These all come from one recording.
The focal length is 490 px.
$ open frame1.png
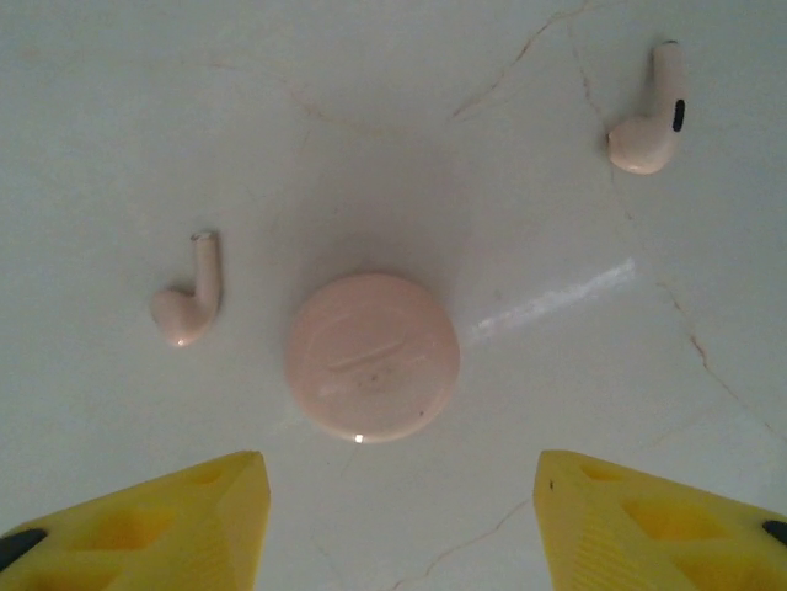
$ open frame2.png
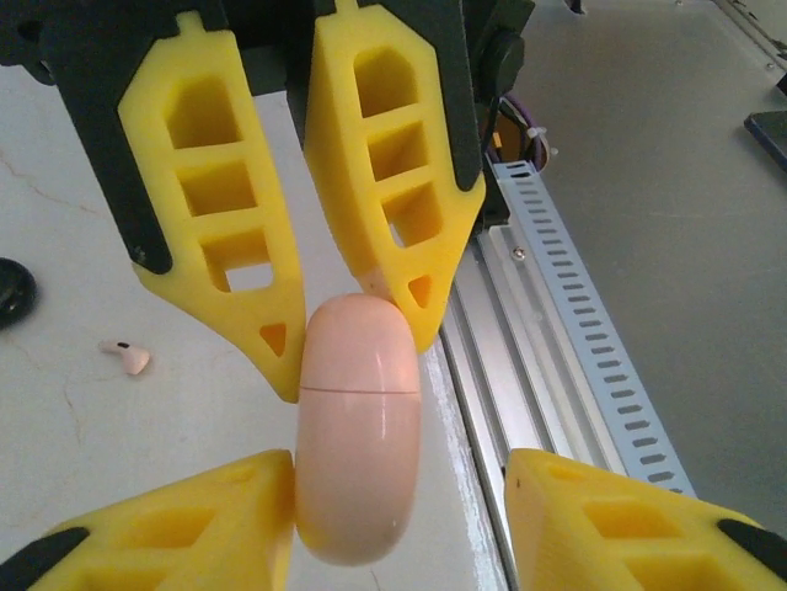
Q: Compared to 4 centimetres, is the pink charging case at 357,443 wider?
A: no
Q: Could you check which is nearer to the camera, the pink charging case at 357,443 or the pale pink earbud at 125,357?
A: the pink charging case
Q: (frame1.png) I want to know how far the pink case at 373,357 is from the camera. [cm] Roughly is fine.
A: approximately 13 centimetres
